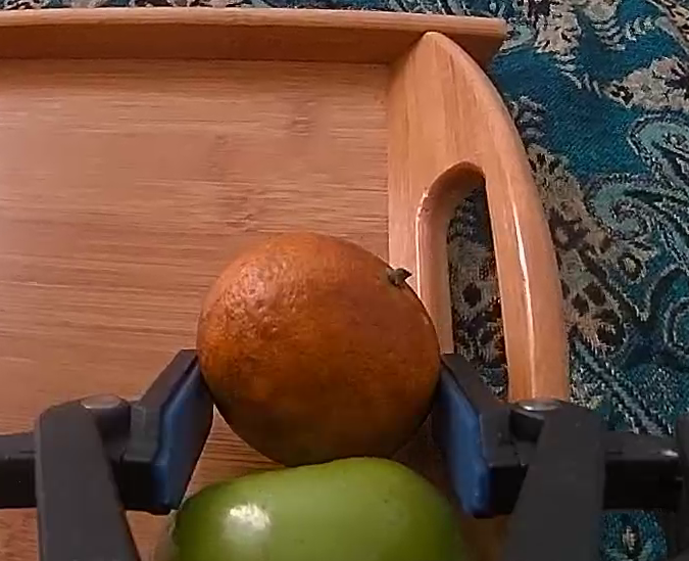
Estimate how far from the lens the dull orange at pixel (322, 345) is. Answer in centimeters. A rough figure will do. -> 12 centimeters, roughly.
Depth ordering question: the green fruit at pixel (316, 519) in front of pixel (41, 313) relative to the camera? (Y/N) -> Y
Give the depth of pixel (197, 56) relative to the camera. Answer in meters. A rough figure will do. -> Its depth is about 0.27 meters.
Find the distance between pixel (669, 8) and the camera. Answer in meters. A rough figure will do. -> The camera is 0.32 meters from pixel (669, 8).
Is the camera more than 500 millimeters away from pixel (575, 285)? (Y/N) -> N
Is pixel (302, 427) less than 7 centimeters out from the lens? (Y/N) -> N
